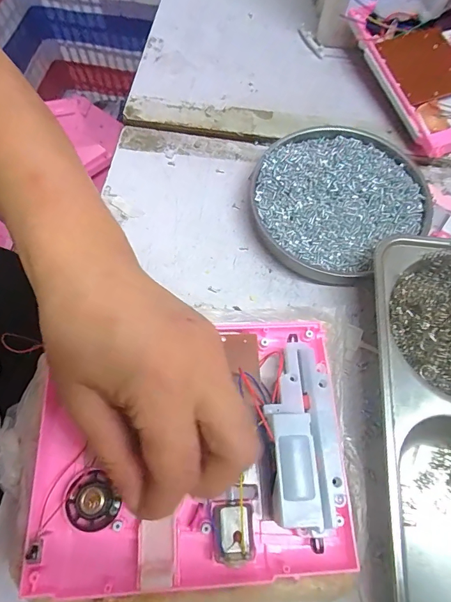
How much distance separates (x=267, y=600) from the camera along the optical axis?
0.635 feet

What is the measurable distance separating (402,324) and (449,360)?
0.034 meters

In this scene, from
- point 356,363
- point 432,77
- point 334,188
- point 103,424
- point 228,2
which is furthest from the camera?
point 228,2

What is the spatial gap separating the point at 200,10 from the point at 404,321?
38.7cm

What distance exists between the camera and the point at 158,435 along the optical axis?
15.4 cm

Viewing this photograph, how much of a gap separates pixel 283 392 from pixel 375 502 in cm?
9.7

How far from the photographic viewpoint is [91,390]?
6.51 inches

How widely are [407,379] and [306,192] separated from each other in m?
0.159

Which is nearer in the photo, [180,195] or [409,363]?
[409,363]

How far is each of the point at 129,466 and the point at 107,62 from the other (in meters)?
1.256

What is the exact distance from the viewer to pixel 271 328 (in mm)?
243

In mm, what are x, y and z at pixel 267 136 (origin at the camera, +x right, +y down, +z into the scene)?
(38, -146, 343)

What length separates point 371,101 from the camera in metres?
0.361

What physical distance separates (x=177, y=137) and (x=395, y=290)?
0.228 metres

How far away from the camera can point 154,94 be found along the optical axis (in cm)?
36.1

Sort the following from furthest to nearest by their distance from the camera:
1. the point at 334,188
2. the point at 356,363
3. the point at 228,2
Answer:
the point at 228,2 > the point at 334,188 > the point at 356,363

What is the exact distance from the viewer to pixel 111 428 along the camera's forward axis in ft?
0.562

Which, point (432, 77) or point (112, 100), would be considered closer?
point (432, 77)

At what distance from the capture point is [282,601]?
0.635 ft

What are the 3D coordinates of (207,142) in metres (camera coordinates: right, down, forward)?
(-0.016, -0.141, 0.345)

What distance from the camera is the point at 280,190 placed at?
30.4cm

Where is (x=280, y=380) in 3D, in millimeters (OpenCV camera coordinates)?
(31, 45, 217)

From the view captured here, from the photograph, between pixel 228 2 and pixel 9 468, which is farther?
pixel 228 2
